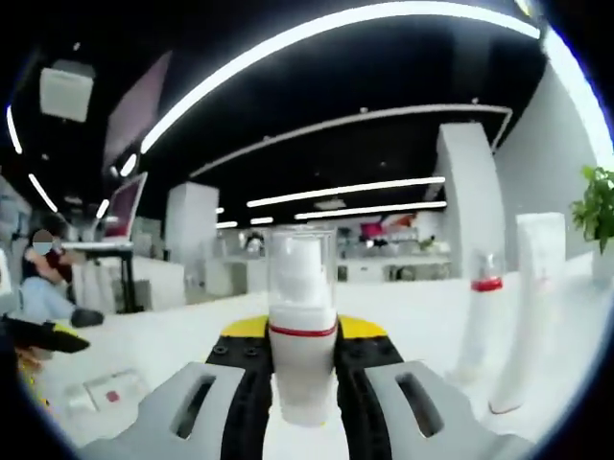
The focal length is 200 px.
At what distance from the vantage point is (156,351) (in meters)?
0.224

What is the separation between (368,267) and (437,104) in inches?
88.57

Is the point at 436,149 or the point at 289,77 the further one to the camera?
the point at 436,149

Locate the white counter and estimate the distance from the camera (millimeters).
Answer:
(404, 327), 356 millimeters

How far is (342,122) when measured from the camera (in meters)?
2.440

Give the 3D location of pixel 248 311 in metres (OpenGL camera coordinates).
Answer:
(-0.157, -0.233, -0.522)

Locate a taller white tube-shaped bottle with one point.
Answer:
(531, 307)

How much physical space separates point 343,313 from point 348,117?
2.558 metres

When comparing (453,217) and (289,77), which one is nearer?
(289,77)

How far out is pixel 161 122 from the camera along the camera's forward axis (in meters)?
1.906

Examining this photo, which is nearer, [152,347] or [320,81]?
[152,347]

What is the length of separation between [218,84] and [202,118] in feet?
4.013

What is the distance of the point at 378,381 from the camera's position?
0.051 metres

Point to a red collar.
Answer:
(487, 285)

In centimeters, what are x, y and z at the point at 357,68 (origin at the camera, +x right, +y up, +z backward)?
(56.1, 172.6, -163.7)

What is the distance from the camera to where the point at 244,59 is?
125.8cm

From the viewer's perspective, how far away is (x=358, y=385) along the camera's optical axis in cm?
5.4

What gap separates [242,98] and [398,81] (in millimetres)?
1948

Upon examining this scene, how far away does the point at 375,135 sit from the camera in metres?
2.820

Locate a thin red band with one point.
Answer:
(302, 333)

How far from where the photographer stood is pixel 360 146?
3.177 m
